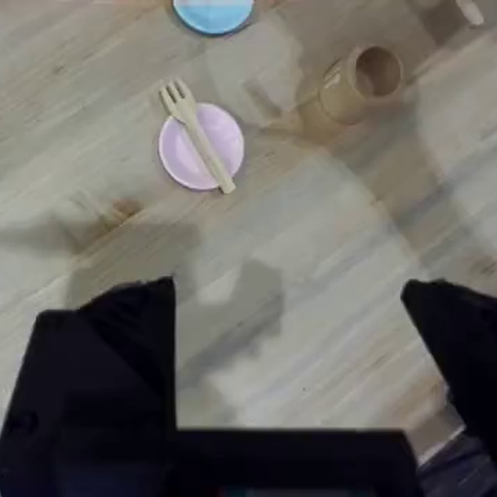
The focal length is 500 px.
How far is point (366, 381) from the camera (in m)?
0.49
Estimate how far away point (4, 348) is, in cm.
43.5
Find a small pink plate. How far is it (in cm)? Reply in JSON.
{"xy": [181, 159], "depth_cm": 46.0}
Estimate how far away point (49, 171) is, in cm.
44.7
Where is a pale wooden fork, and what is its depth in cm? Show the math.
Location: (177, 97)
Endpoints: (167, 82), (236, 185)
Size in pixels = sqrt((236 - 167)^2 + (185 - 82)^2) = 124 px
Actual size: about 11.4 cm
Distance from the camera = focal length * actual size / size in pixels = 500 * 11.4 / 124 = 46.0 cm
